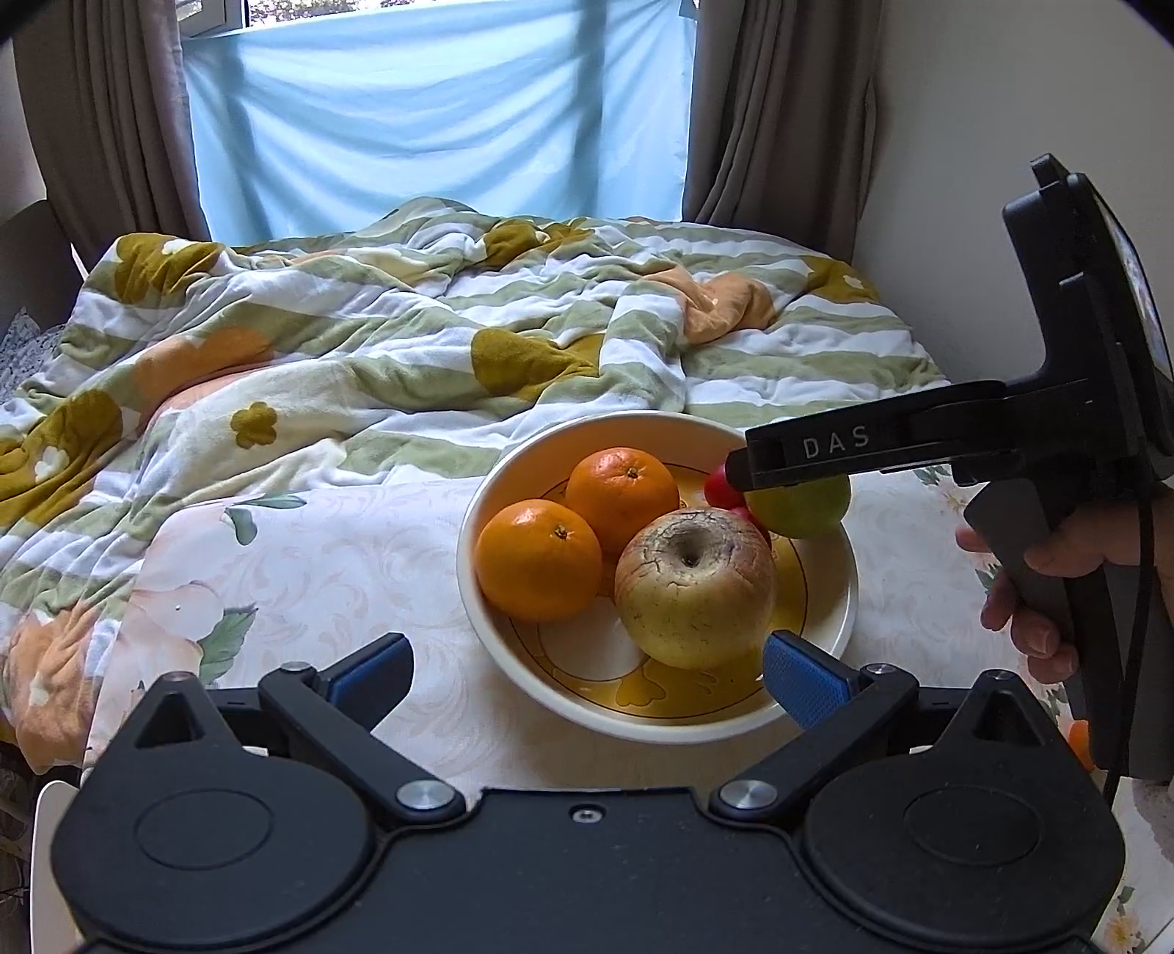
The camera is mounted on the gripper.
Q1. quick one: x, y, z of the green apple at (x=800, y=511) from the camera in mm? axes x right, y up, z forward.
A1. (102, 0, 248)

